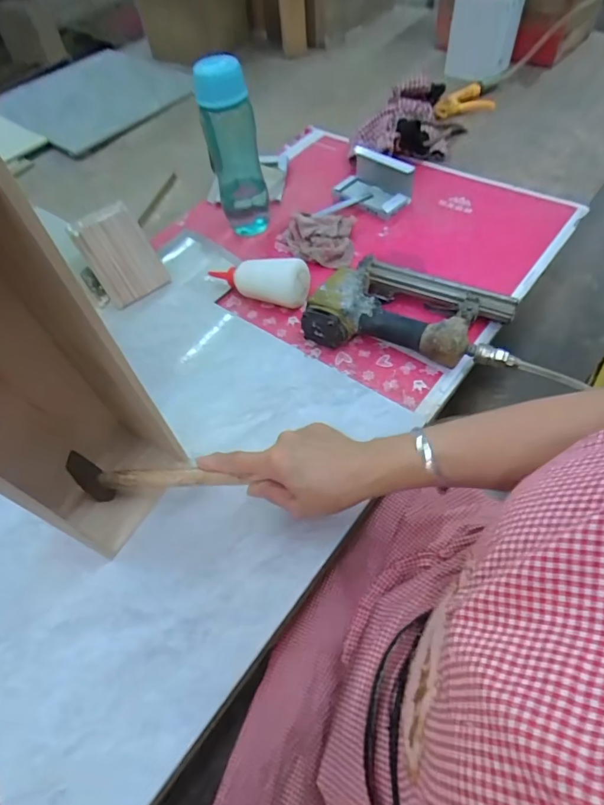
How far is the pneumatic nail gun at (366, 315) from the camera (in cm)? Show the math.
Opposite edges: (335, 272), (508, 321)
True size ≈ 23.1 cm
Apparent size = √((508 − 335)² + (321 − 272)²) = 180 px
Focal length ≈ 440 px
Distance = focal length × true size ÷ apparent size = 440 × 23.1 ÷ 180 = 56.5 cm
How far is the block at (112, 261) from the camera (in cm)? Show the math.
Opposite edges: (93, 212), (145, 296)
True size ≈ 13.9 cm
Apparent size = √((145 − 93)² + (296 − 212)²) = 99 px
Distance = focal length × true size ÷ apparent size = 440 × 13.9 ÷ 99 = 61.8 cm
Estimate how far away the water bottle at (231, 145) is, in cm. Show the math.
Opposite edges: (213, 54), (252, 236)
True size ≈ 28.1 cm
Apparent size = √((252 − 213)² + (236 − 54)²) = 186 px
Distance = focal length × true size ÷ apparent size = 440 × 28.1 ÷ 186 = 66.5 cm
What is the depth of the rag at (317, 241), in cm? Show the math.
Opposite edges: (280, 241), (352, 241)
True size ≈ 11.5 cm
Apparent size = 352 − 280 = 72 px
Distance = focal length × true size ÷ apparent size = 440 × 11.5 ÷ 72 = 70.3 cm
